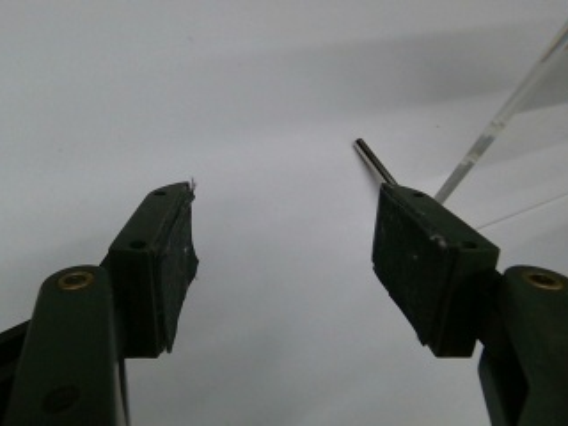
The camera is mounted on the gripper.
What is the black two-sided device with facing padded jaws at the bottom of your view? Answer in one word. Gripper
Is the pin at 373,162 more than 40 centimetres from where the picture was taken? no
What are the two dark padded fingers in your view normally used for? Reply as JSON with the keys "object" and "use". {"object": "gripper fingers", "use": "grasping and holding objects"}
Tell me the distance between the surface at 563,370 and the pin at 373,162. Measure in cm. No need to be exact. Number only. 17
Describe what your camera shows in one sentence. Two dark jaws are held open above a plain white surface, with a thin metal rod partly hidden behind the right jaw and a clear, transparent strip or rod slanting toward the upper right corner.
